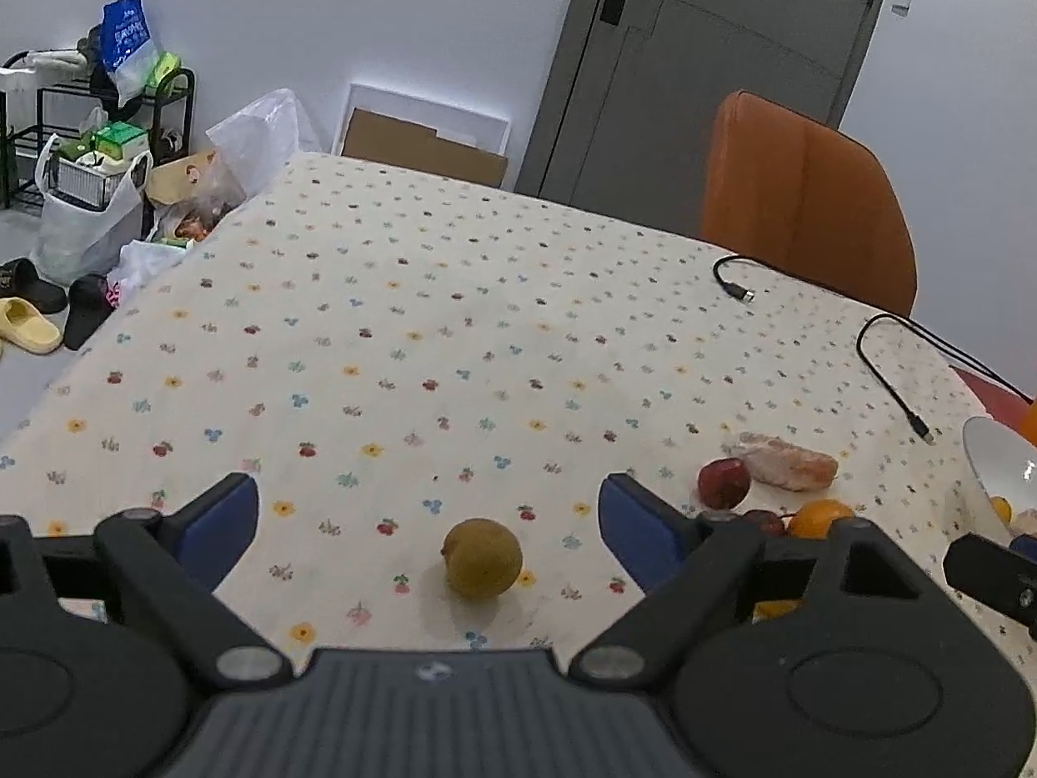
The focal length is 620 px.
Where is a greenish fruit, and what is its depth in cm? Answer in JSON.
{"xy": [483, 559], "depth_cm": 19.4}
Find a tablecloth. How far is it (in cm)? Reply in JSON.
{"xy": [406, 354], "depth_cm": 31.3}
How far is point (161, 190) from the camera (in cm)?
153.7
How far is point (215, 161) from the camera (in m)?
1.67
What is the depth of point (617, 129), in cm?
164.2
